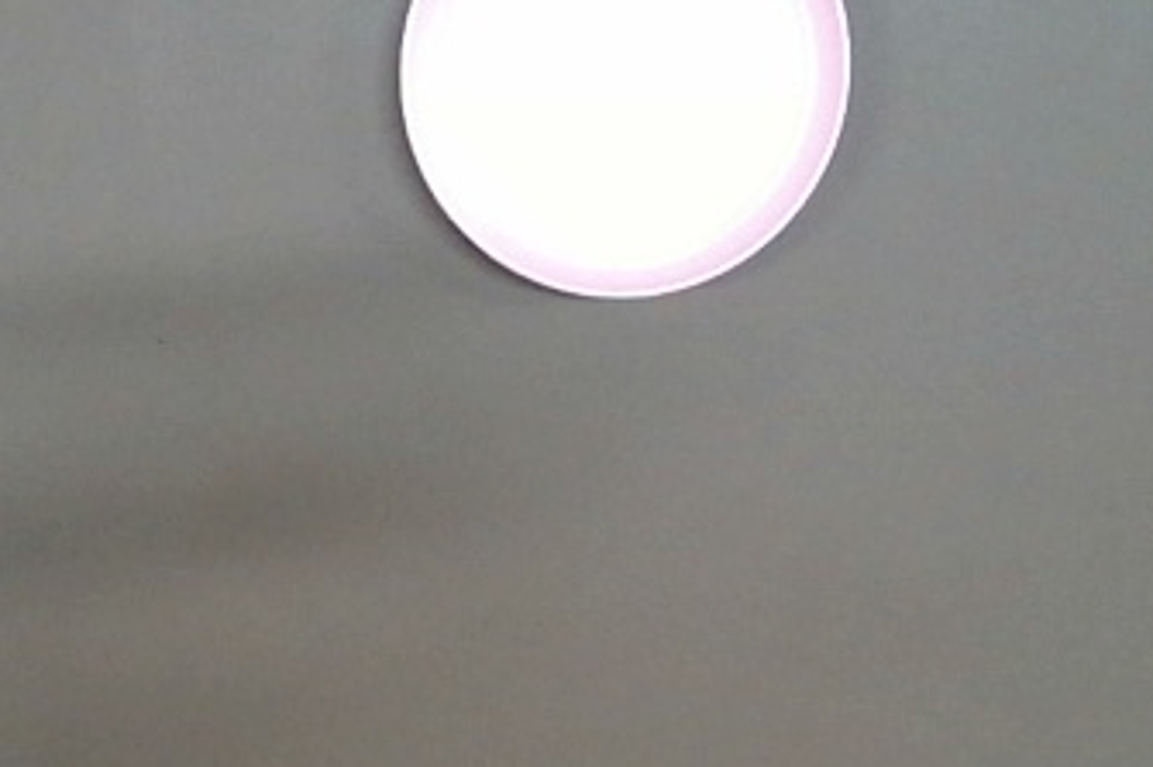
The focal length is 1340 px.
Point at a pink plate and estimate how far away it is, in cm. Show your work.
Location: (628, 22)
Endpoints: (400, 70), (848, 70)
Span in the image = 848 - 400 = 448 px
Real span ≈ 19.5 cm
Depth = focal length * real span / span in the image = 1340 * 19.5 / 448 = 58.3 cm
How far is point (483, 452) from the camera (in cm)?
64.2
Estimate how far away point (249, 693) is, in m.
0.67
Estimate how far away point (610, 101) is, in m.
0.59
